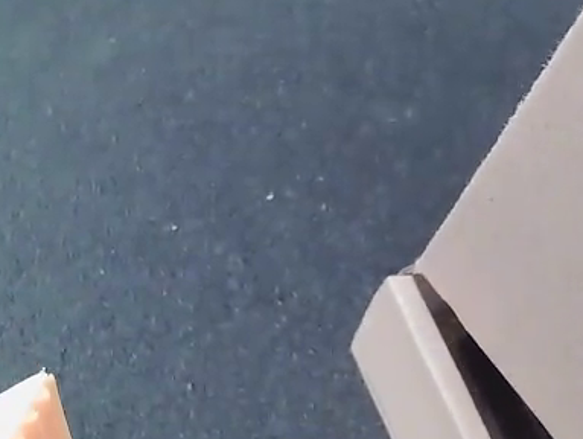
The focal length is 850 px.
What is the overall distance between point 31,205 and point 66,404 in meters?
0.072

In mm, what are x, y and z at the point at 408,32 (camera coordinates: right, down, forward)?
(44, -73, 317)

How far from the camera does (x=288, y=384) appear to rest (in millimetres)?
267

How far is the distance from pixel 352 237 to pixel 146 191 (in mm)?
73

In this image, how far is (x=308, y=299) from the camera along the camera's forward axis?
278mm

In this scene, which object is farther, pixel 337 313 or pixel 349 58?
pixel 349 58

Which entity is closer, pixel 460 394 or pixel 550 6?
pixel 460 394

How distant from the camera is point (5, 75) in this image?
0.302m

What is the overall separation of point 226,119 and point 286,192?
36 millimetres

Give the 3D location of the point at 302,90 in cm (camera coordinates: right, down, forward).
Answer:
(0.3, -4.7, 30.5)

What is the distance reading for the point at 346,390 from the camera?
268 millimetres

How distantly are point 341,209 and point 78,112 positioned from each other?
104 mm

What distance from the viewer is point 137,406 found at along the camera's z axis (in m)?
0.262

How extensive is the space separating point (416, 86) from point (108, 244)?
4.98 inches

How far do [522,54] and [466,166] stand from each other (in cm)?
5.8

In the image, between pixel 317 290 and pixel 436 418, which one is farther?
pixel 317 290

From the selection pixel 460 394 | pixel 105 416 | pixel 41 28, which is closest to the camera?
pixel 460 394

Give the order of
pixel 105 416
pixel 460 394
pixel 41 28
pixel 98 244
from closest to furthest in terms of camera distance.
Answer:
1. pixel 460 394
2. pixel 105 416
3. pixel 98 244
4. pixel 41 28

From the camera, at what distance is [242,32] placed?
1.026 feet

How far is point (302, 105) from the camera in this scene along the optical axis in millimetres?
303

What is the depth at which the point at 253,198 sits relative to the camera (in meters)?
0.289

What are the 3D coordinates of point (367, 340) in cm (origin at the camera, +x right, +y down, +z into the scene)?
(2.2, 3.5, 24.3)

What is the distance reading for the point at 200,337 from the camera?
271 mm
